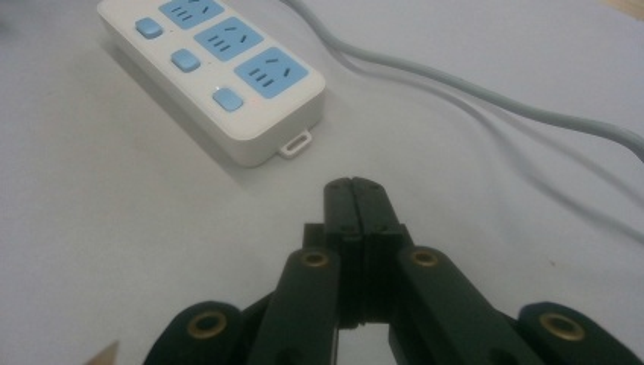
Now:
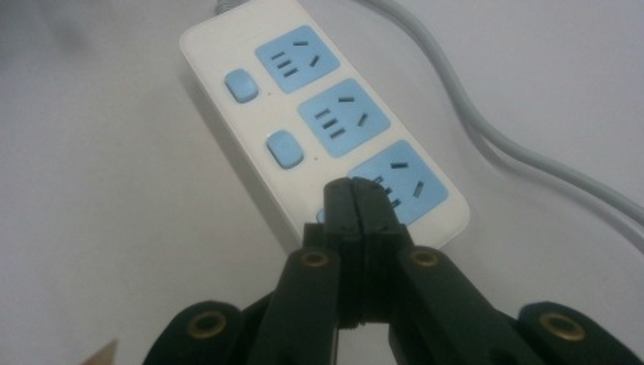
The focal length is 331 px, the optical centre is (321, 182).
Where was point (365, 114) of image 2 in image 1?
[245, 35]
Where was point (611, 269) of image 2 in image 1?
[443, 123]
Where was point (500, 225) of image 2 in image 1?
[363, 107]
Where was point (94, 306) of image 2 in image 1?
[35, 202]
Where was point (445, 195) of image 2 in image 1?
[306, 73]
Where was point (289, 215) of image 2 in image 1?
[195, 101]
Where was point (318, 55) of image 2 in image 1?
[207, 6]
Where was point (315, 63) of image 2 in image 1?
[205, 10]
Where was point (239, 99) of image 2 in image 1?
[147, 36]
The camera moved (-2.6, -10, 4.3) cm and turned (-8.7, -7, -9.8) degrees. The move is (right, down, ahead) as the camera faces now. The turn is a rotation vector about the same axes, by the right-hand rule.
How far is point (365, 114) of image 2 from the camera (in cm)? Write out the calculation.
Match in image 1: (245, 35)
Lens distortion: small
Corrected for the turn = (245, 35) rotated by (8.7, 7, 9.8) degrees = (314, -35)
Parallax in y = -35 - 114 = -149 px
Pixels from centre = -35 - 182 = -217 px
Depth = (focal length * move down - pixels from centre * move ahead) / parallax = (331 * (-10) - (-217) * 4.3) / (-149) = (-3310 - (-933.1)) / (-149) = -2376.9 / (-149) = 16.0 cm
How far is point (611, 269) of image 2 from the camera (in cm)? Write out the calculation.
Match in image 1: (443, 123)
Lens distortion: small
Corrected for the turn = (443, 123) rotated by (8.7, 7, 9.8) degrees = (511, 92)
Parallax in y = 92 - 269 = -177 px
Pixels from centre = 92 - 182 = -90 px
Depth = (focal length * move down - pixels from centre * move ahead) / parallax = (331 * (-10) - (-90) * 4.3) / (-177) = (-3310 - (-387)) / (-177) = -2923 / (-177) = 16.5 cm
